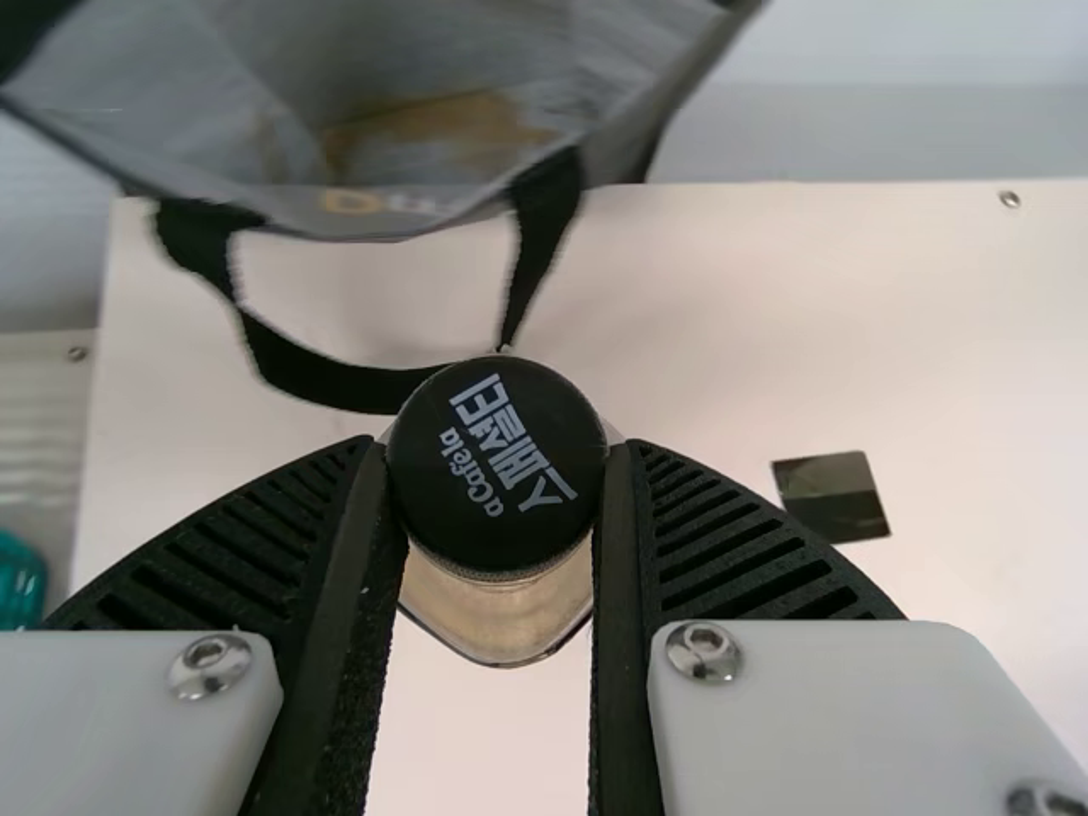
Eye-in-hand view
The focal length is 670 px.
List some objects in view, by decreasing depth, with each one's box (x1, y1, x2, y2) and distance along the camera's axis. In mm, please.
teal plastic object: [0, 530, 48, 631]; 423 mm
dark square tile: [772, 450, 891, 544]; 378 mm

